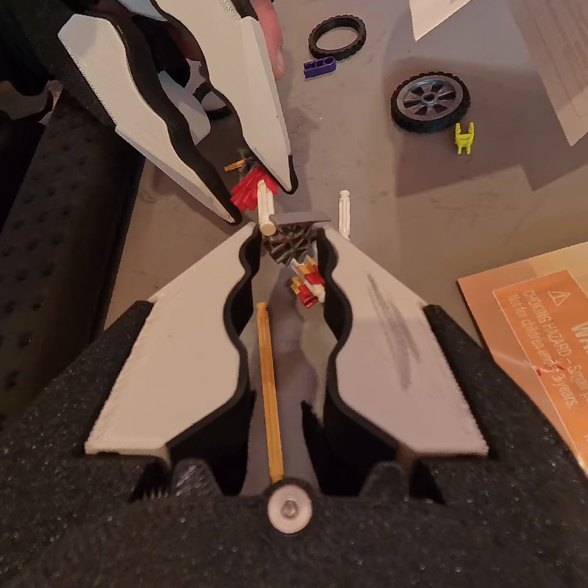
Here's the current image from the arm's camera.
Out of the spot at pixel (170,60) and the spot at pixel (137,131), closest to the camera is the spot at pixel (137,131).
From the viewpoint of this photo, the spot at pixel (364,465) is 7.6 cm away.
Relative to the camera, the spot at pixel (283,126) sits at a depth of 14.9 cm.
